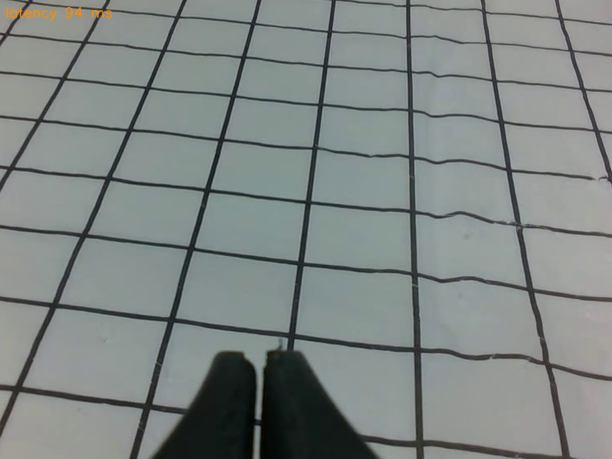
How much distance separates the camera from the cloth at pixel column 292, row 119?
387 mm

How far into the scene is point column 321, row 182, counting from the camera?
354 mm

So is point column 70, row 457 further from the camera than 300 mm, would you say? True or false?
false

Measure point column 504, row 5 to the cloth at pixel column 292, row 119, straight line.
188 mm

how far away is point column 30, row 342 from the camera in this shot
273 mm

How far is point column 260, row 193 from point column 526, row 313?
125 mm

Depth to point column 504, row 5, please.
489 mm

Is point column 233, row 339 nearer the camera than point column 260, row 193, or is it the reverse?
point column 233, row 339

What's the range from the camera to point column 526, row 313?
307 mm

